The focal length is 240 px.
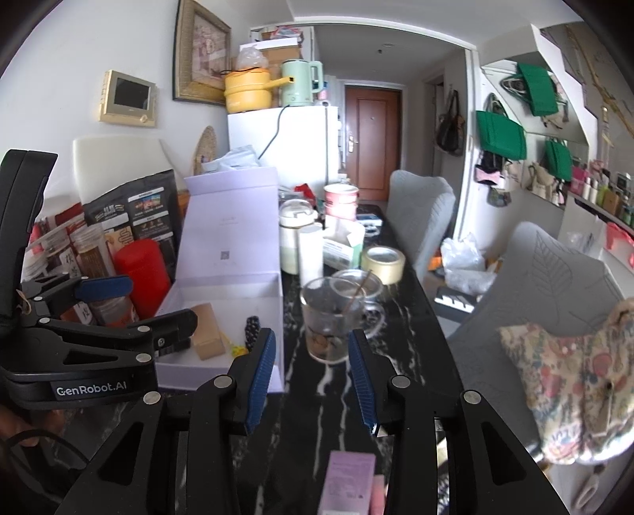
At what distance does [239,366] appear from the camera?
0.090m

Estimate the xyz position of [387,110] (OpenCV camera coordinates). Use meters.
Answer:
(1.187, -2.509, 3.098)

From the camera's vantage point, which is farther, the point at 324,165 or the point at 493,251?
the point at 493,251

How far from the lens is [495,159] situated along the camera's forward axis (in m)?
1.330

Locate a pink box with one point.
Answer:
(349,479)

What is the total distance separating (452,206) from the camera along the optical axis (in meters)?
0.539

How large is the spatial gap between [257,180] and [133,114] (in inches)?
17.69

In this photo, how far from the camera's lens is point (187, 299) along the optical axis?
0.476 m

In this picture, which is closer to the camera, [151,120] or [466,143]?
[151,120]

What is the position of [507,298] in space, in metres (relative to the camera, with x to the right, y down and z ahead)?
(0.419, 0.058, 0.397)

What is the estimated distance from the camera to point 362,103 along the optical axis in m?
3.082

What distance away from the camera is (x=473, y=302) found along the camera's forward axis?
55.09 inches

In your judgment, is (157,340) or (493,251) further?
(493,251)

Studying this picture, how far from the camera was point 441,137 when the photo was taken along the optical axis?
1723 millimetres

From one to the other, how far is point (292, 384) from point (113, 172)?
0.648 metres

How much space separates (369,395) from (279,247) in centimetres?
46.9

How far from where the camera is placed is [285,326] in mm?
425

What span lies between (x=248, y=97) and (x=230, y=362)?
41.44 inches
